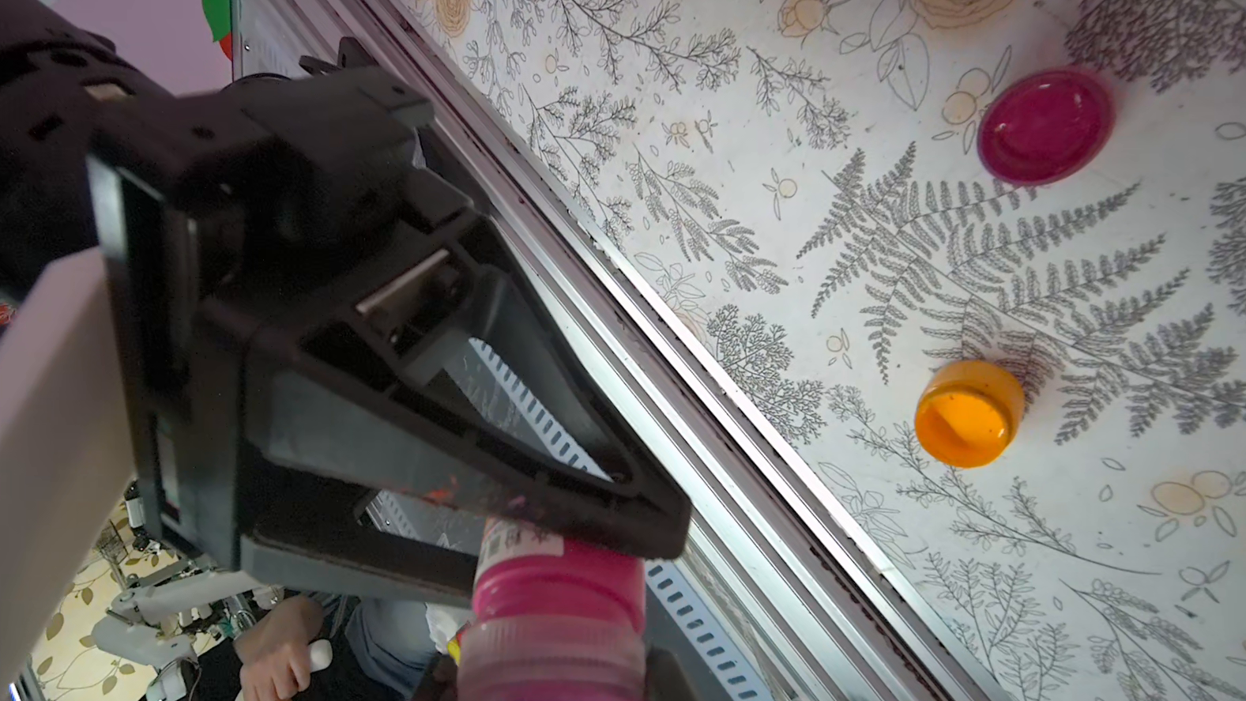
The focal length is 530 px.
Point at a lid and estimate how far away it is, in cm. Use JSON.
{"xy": [551, 668], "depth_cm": 8.4}
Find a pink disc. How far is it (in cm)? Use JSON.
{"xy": [1044, 126], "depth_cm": 16.5}
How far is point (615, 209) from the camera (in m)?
0.325
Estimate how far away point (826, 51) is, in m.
0.224
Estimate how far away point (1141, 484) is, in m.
0.201
